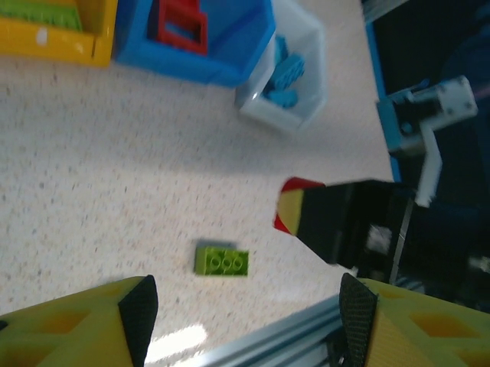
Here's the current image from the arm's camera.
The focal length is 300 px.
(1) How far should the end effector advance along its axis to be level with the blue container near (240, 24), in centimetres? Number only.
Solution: 34.4
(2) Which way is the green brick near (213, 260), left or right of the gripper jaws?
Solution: left
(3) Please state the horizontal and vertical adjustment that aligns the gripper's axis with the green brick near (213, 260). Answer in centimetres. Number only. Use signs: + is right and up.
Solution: [-4.1, -16.0]
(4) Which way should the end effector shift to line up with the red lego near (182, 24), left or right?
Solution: left
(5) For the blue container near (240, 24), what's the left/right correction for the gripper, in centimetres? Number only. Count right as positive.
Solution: -1.3
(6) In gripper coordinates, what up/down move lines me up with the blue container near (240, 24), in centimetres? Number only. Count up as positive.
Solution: 8.1
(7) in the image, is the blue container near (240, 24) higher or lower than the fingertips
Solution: higher
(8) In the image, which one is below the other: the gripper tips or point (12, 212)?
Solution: the gripper tips
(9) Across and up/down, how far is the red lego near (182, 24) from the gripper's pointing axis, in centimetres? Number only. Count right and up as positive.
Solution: [-8.7, 8.1]
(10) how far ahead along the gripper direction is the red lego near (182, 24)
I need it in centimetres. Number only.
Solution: 35.4
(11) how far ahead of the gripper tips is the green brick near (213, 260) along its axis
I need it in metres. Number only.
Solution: 0.194
